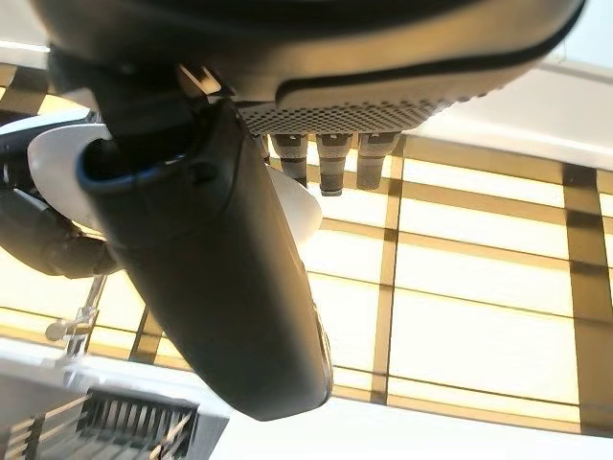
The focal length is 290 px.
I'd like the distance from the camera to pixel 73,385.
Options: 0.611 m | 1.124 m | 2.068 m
0.611 m
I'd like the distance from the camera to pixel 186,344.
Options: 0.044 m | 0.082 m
0.082 m
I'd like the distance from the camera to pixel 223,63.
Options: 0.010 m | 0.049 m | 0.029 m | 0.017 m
0.049 m
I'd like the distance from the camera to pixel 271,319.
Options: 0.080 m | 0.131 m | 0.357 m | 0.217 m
0.080 m
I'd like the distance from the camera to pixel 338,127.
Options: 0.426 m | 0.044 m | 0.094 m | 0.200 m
0.094 m
